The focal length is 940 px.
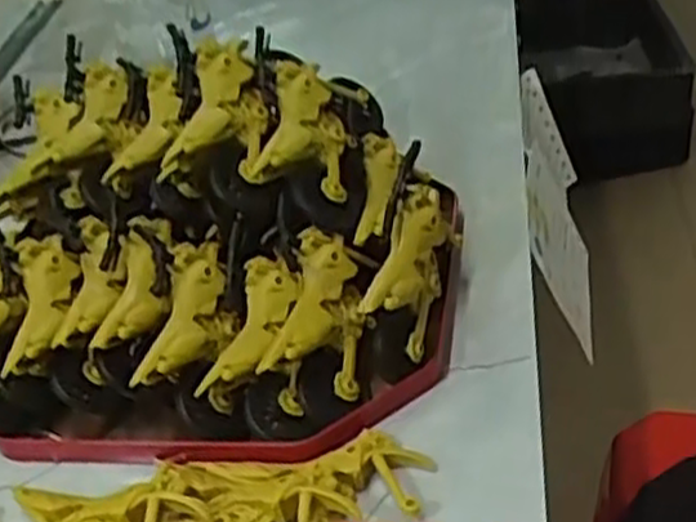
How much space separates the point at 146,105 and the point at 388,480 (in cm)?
25.3

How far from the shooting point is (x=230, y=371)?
421 mm

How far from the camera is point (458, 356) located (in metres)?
0.466

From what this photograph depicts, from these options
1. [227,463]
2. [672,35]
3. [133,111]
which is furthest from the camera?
[672,35]

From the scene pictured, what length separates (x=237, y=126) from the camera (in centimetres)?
48.2

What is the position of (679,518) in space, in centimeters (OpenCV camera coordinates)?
(23.3, 18.0, 63.0)

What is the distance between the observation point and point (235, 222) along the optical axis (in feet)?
1.548

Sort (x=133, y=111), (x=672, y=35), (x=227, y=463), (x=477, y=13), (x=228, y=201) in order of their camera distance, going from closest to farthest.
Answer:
(x=227, y=463), (x=228, y=201), (x=133, y=111), (x=477, y=13), (x=672, y=35)

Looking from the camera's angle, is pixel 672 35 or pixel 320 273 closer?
pixel 320 273

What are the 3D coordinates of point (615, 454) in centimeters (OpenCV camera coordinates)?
(23.1, 16.6, 78.6)

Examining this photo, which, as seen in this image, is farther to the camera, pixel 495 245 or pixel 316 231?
pixel 495 245

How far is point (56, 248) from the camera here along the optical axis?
48.6cm

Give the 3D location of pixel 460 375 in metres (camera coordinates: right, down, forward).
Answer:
(0.055, 0.056, 0.455)

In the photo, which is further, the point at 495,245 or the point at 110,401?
the point at 495,245

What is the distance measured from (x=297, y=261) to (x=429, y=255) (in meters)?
0.067

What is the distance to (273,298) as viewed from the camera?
1.505 ft

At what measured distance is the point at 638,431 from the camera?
78.0cm

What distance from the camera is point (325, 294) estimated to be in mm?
444

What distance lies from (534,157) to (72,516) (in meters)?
0.349

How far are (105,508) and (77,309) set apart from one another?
104 mm

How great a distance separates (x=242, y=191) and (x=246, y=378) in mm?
95

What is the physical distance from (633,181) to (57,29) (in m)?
1.217

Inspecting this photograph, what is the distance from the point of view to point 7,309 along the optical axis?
47.0cm
